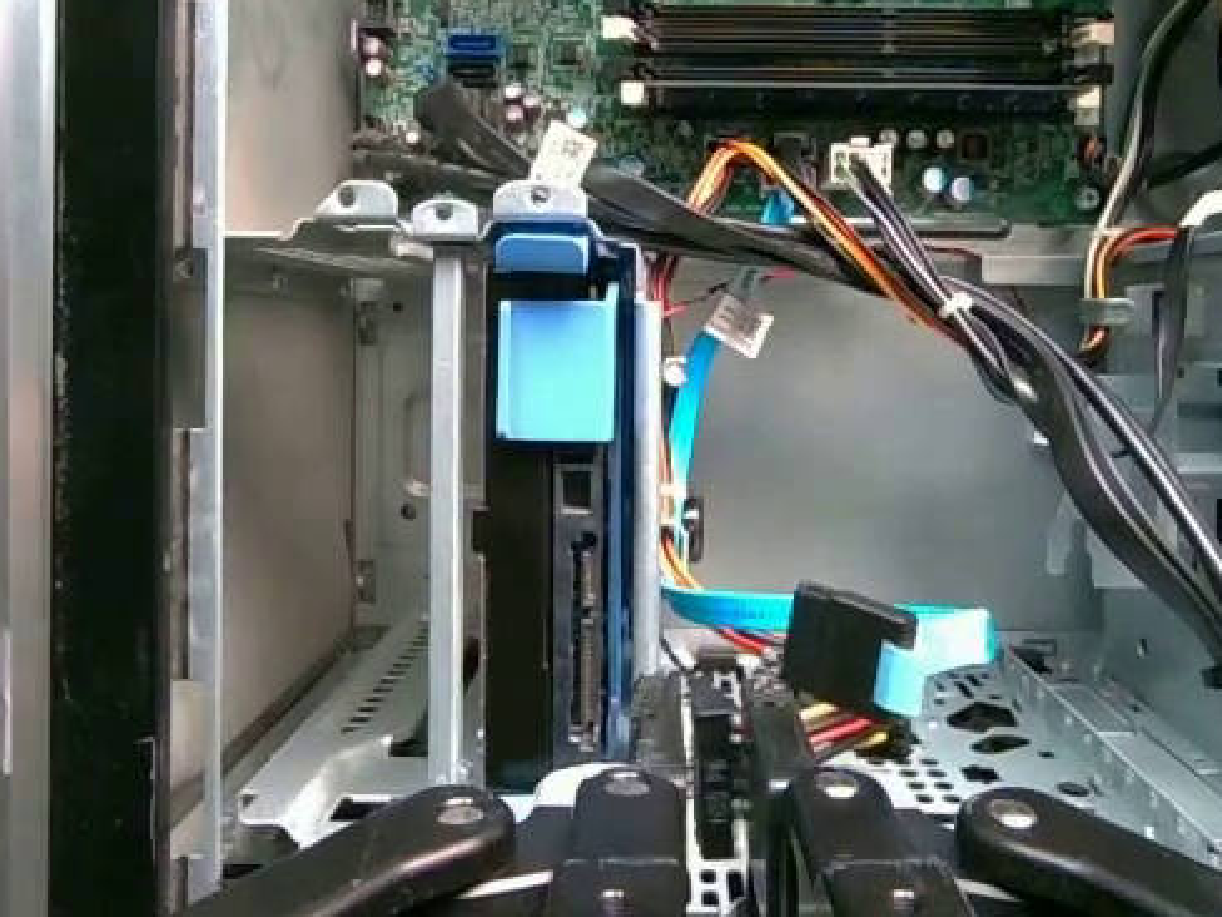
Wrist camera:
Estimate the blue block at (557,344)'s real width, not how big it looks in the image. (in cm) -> roughly 2.2 cm
